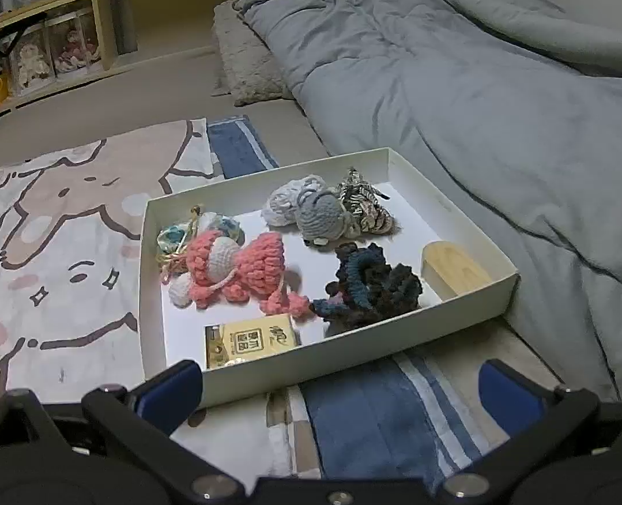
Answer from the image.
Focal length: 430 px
What's the distance to the wooden block at [453, 268] from the camera position? Answer in cm. Leave out the unit.
=> 38.1
I need the depth offset of the pink crochet toy at [243, 271] relative to the white shallow box at [451, 307], please. Answer in cm. Leave out the unit.
=> 6.2
What is the distance between the pink crochet toy at [243, 271] and the small yellow box at [255, 342], measured point to point? Answer in cm. Leave out the unit.
=> 8.0
Work out how far the small yellow box at [255, 342] is from the camera's viewpoint. Answer in cm. Leave out the unit.
=> 32.8
The grey duvet at [566, 116] farther than pixel [570, 224] by? Answer in cm. Leave out the unit.
=> 9.5
Is the blue striped cloth at [381, 422] at less than 45cm from the camera? Write 1 for yes and 0 for no.
=> 1
What distance is pixel [280, 441] from the camera at? Answer in cm. Leave out the unit.
=> 28.1
what is distance between the white shallow box at [451, 307] and the blue striped cloth at [381, 422]
Answer in cm. Leave out the unit.
=> 10.5
